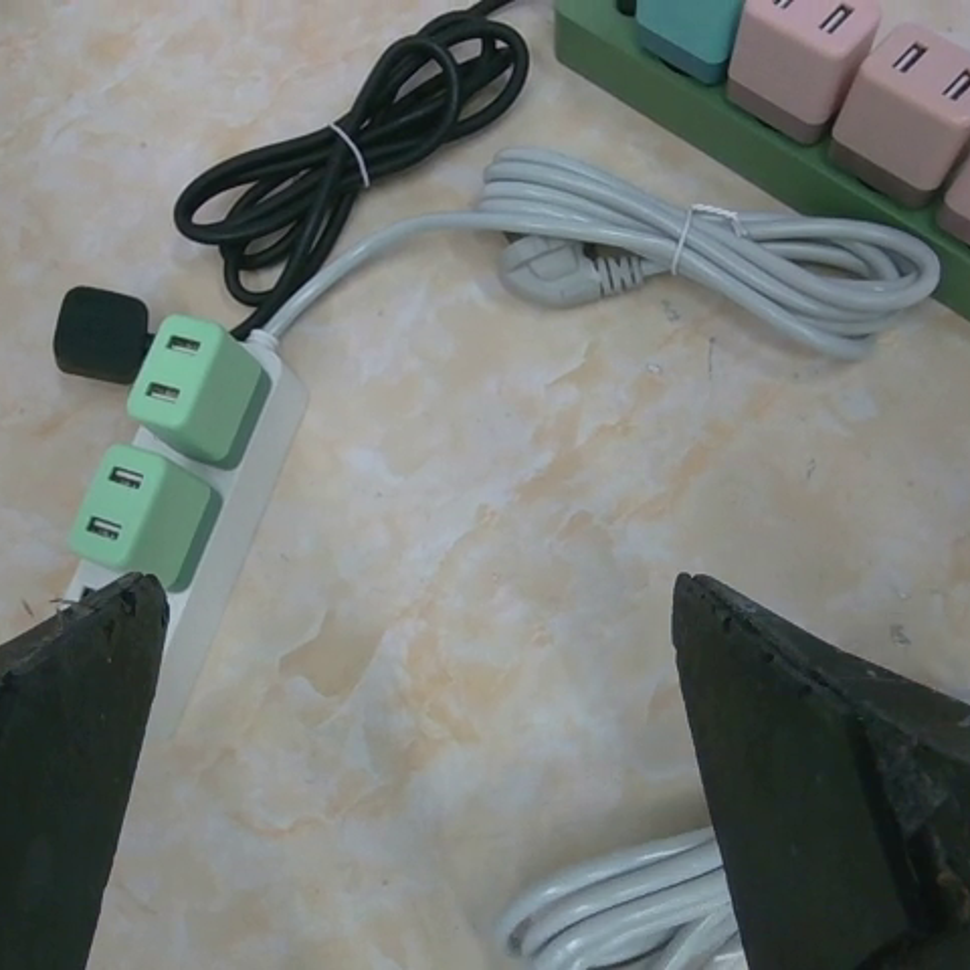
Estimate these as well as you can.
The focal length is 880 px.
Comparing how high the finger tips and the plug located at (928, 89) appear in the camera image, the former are lower.
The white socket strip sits 0.198 m from the gripper's fingertips.
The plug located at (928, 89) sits 0.245 m from the gripper's fingertips.
